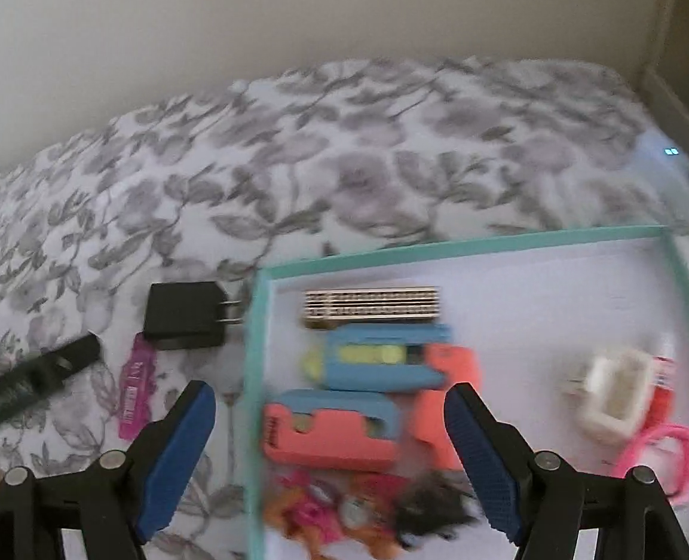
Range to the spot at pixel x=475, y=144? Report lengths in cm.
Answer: Approximately 28.3 cm.
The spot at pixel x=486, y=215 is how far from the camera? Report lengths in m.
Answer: Approximately 0.252 m.
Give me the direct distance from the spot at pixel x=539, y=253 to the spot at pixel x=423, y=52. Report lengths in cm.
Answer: Approximately 31.8 cm.
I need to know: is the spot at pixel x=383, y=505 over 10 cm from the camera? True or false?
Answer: True.
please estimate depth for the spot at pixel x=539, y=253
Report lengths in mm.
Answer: Approximately 215 mm.
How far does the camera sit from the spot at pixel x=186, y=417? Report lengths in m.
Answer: Approximately 0.086 m.
